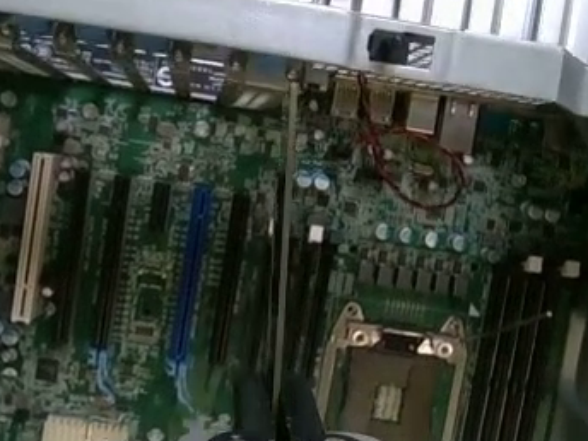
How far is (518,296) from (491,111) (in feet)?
0.329

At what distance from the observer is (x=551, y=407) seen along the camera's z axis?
0.391 metres

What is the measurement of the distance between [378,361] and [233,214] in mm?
112

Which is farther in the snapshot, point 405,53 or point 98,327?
point 98,327

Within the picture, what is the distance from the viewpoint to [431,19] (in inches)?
15.03

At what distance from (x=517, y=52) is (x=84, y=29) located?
5.39 inches

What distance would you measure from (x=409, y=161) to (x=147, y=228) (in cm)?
14.2

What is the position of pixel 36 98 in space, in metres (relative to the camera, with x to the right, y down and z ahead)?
(-0.132, -0.063, 0.333)

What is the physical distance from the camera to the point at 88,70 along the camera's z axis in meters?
0.289

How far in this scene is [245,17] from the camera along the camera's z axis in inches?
7.77

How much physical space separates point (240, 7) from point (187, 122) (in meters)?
0.154

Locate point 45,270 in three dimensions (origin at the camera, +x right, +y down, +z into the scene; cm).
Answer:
(-13.0, 2.6, 33.9)

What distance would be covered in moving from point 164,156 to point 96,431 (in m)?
0.149

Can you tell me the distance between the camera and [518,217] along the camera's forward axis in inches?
14.81

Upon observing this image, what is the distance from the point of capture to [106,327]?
0.339 m

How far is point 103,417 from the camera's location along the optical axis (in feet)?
1.149

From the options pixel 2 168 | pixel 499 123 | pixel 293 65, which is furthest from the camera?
pixel 499 123

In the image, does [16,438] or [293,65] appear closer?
[293,65]

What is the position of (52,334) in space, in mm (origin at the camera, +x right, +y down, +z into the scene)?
(-126, 59, 340)

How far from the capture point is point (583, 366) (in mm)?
377

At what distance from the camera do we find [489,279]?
1.237 ft

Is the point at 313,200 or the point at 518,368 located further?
the point at 518,368

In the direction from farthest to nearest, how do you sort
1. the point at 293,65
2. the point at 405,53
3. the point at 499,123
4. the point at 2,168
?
the point at 499,123
the point at 2,168
the point at 293,65
the point at 405,53
